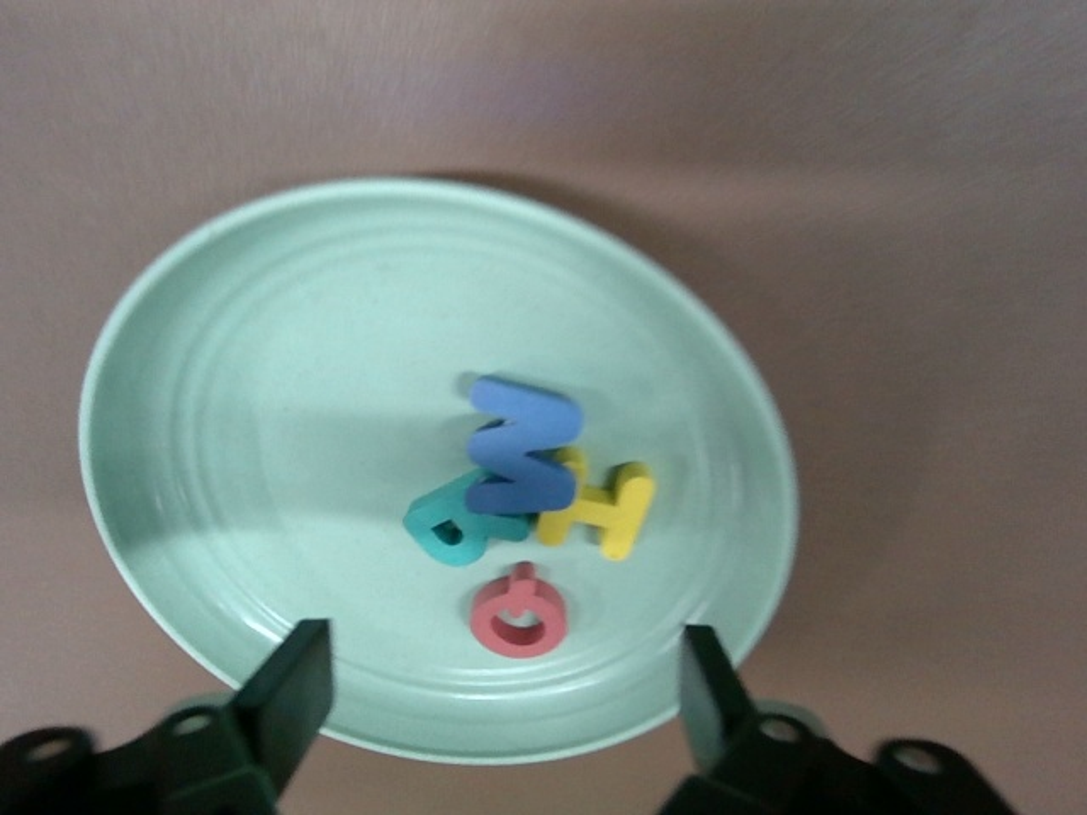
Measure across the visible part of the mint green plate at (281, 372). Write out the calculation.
Physical span ≈ 19.2 cm
Edge pixels: (119, 303), (760, 634)
Apparent span = √((760 − 119)² + (634 − 303)²) = 721 px
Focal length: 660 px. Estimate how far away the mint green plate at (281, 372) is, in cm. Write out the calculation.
Depth = focal length × physical span / apparent span = 660 × 19.2 / 721 = 17.6 cm
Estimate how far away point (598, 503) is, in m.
0.194
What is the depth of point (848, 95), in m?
0.150
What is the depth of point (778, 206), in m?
0.162
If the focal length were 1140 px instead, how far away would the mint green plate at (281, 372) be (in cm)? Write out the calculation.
Depth = focal length × physical span / apparent span = 1140 × 19.2 / 721 = 30.4 cm
